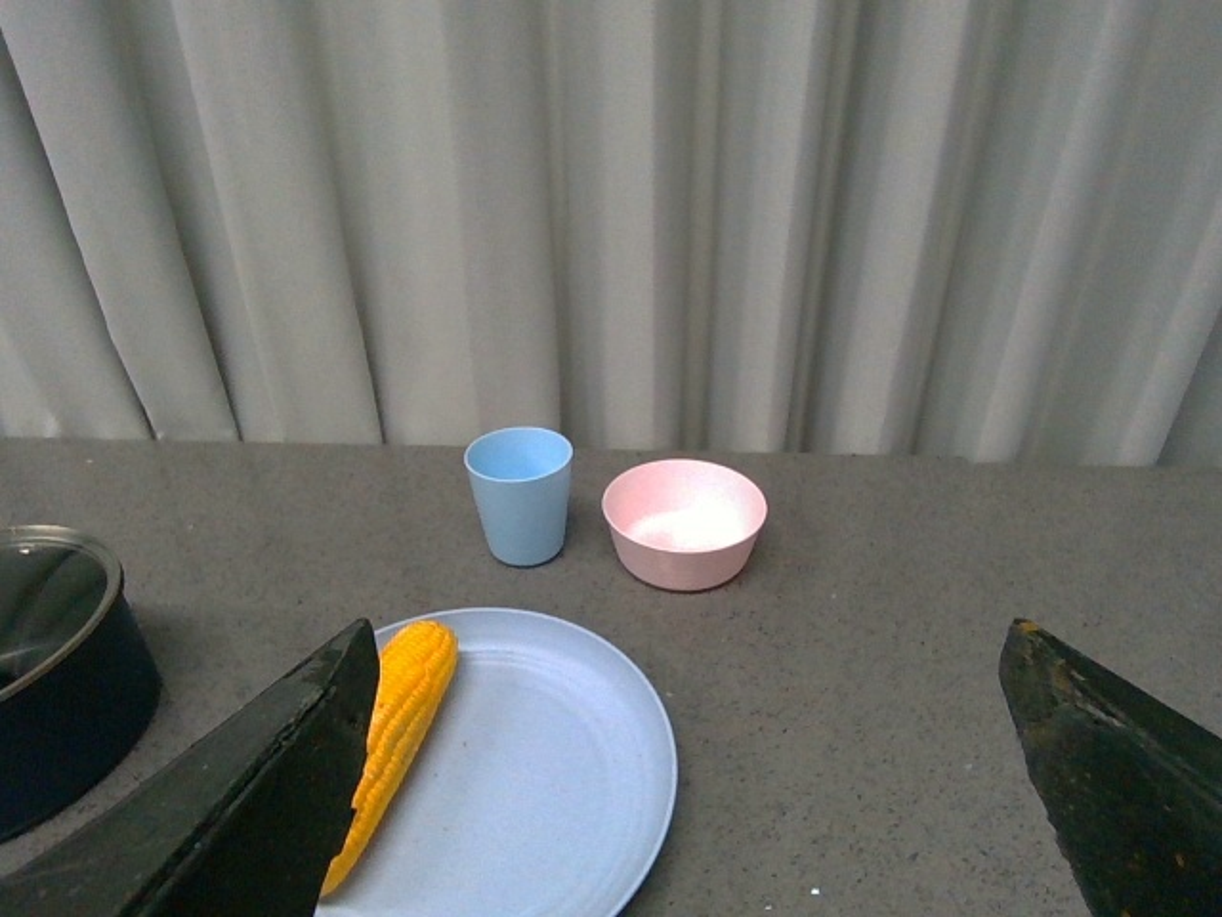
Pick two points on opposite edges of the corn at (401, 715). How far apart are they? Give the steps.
Real size ≈ 13.2 cm
Edges: (362, 856), (429, 621)
Size in the image = √((429 − 362)² + (856 − 621)²) = 244 px
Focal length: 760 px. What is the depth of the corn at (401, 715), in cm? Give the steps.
Depth = focal length × real size / size in the image = 760 × 13.2 / 244 = 41.1 cm
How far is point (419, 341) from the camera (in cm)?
68.5
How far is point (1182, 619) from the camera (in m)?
0.513
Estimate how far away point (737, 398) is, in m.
0.714
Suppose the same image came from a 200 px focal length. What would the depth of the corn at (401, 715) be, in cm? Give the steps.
Depth = focal length × real size / size in the image = 200 × 13.2 / 244 = 10.8 cm
